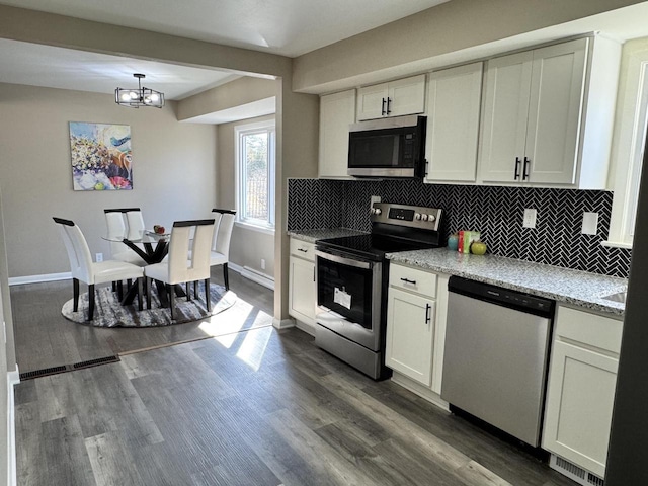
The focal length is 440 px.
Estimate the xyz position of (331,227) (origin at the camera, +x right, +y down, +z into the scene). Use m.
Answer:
(0.07, -0.15, 4.36)

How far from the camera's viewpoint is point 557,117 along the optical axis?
7.69 ft

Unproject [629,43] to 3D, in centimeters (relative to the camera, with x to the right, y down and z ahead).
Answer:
(160, -105, 232)

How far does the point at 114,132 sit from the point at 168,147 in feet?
2.48

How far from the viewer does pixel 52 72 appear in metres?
4.64

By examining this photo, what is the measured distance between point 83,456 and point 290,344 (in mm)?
1812

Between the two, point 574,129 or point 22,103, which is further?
point 22,103

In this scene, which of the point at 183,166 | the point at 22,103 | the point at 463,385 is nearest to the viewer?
the point at 463,385

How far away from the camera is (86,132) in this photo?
5848 mm

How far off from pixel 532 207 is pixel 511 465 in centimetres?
151

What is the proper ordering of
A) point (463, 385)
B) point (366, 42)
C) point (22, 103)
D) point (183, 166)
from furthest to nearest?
point (183, 166), point (22, 103), point (366, 42), point (463, 385)

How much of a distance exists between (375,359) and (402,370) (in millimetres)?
216

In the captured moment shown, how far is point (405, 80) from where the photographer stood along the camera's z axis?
315 centimetres

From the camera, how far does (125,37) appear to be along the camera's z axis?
3047 mm

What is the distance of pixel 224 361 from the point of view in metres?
3.44

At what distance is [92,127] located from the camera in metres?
5.88

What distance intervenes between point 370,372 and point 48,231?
4.79 metres

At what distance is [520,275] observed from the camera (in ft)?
8.00

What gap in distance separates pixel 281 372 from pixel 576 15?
277 cm

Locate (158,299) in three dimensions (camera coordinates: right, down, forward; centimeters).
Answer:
(-188, 64, 504)

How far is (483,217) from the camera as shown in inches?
121

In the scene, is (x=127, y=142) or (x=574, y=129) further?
(x=127, y=142)

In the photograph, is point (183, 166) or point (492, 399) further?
point (183, 166)
